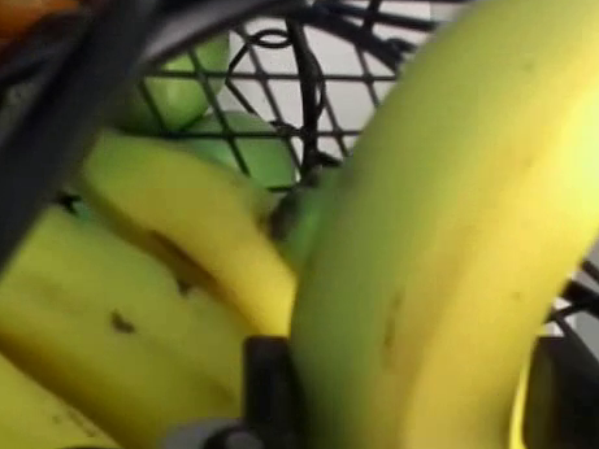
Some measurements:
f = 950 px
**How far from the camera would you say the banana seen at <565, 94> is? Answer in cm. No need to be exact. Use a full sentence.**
Seen from the camera, the banana seen at <565, 94> lies at a depth of 13 centimeters.

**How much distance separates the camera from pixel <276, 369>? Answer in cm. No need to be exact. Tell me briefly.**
Judging by eye, pixel <276, 369> is 15 centimeters from the camera.

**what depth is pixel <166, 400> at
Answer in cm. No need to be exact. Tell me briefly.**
The distance between the lens and pixel <166, 400> is 18 centimeters.

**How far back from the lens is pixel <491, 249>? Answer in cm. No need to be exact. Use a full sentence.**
Seen from the camera, pixel <491, 249> lies at a depth of 13 centimeters.

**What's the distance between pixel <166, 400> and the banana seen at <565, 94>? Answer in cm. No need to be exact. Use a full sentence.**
Measured in 3D, the distance from pixel <166, 400> to the banana seen at <565, 94> is 10 centimeters.

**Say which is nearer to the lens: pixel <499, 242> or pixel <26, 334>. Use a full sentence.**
Between pixel <499, 242> and pixel <26, 334>, the one more in the foreground is pixel <499, 242>.

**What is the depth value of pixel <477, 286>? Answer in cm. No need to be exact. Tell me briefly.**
Judging by eye, pixel <477, 286> is 14 centimeters from the camera.

